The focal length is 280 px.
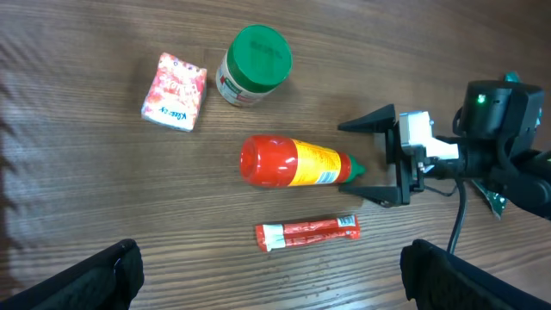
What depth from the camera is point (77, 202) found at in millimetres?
277

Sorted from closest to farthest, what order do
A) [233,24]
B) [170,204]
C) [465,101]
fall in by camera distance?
[170,204], [465,101], [233,24]

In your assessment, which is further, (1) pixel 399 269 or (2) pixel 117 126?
(1) pixel 399 269

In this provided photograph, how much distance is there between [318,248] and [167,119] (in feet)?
0.831

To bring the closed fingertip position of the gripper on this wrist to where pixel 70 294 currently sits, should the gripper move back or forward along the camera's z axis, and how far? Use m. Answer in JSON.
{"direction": "back", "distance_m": 0.031}

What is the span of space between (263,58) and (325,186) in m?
0.199

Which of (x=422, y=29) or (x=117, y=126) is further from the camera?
(x=422, y=29)

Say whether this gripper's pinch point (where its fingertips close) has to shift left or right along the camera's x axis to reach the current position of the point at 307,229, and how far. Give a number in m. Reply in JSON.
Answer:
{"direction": "right", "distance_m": 0.043}

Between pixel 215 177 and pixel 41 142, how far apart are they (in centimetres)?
17.5

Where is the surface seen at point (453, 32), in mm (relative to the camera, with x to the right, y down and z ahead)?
(363, -252, 566)

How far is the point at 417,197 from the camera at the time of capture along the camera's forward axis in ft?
1.537

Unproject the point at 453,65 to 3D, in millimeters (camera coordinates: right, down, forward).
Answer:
(354, -180, 551)

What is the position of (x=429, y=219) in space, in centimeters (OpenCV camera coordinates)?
(26.1, 10.8, 47.2)

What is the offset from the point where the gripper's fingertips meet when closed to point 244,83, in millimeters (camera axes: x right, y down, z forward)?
(-31, -108, 192)

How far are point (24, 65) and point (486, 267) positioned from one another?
2.473ft

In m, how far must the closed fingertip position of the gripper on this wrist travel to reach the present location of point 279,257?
0.278

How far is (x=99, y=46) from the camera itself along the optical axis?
30.1 cm

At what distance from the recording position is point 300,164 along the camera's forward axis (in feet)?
1.041

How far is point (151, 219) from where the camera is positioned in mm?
302

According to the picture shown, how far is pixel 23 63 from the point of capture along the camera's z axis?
27.3cm

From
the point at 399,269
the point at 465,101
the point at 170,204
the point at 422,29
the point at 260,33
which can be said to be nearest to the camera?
the point at 260,33

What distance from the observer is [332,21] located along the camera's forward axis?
43.9 cm

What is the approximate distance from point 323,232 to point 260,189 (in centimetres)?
10.2

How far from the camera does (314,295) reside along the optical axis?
0.370 m

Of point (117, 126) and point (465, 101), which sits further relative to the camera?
point (465, 101)

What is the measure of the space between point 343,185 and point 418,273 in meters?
0.297

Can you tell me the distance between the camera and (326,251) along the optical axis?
385mm
